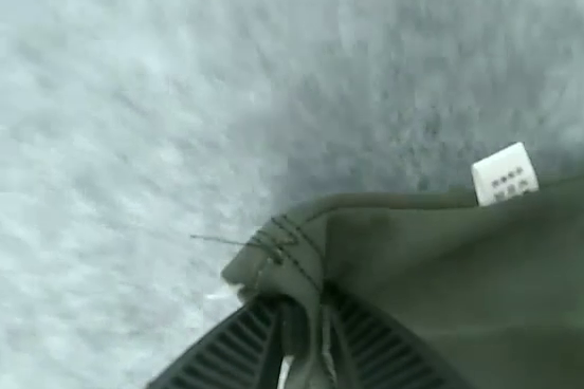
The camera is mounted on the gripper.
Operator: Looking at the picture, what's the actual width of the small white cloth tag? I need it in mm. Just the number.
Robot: 17
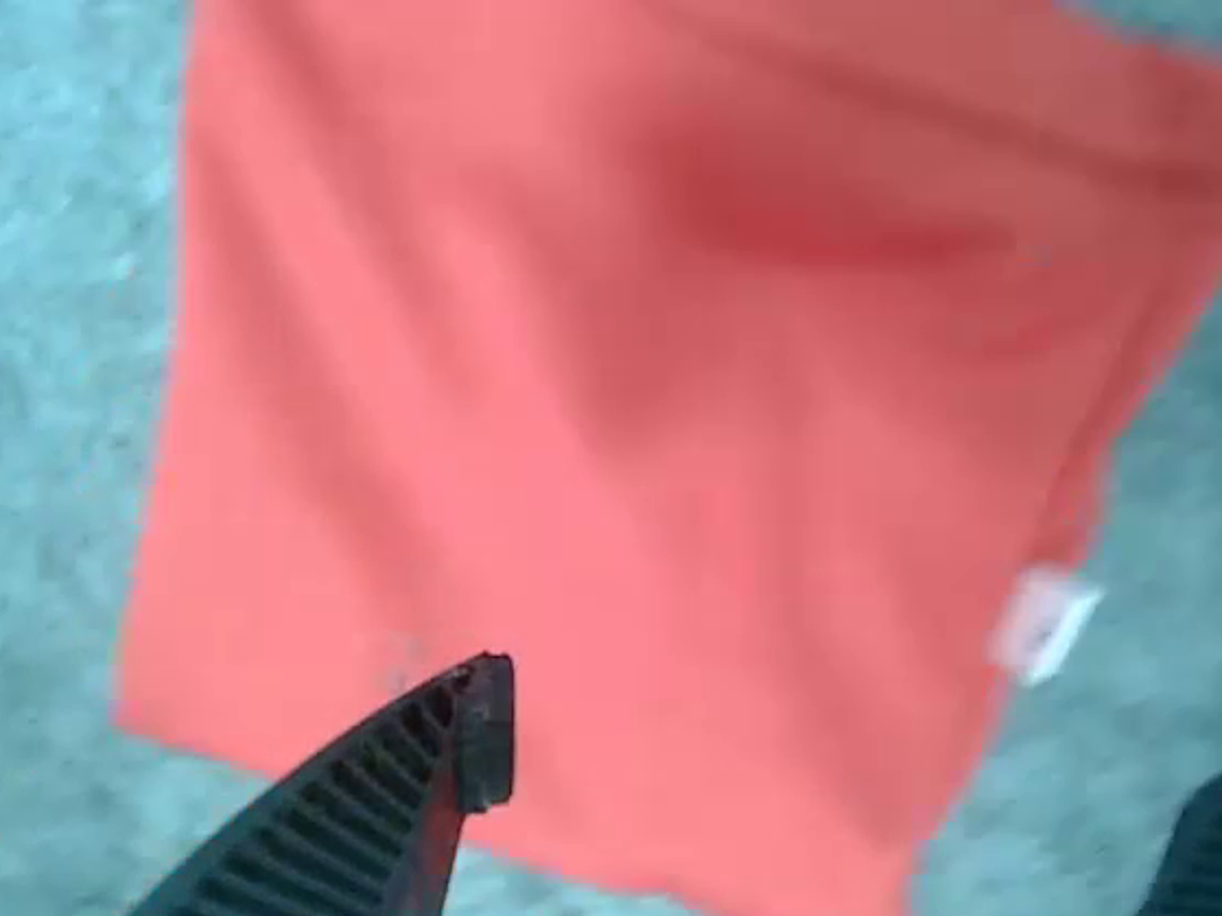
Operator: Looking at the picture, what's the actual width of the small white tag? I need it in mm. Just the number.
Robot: 14
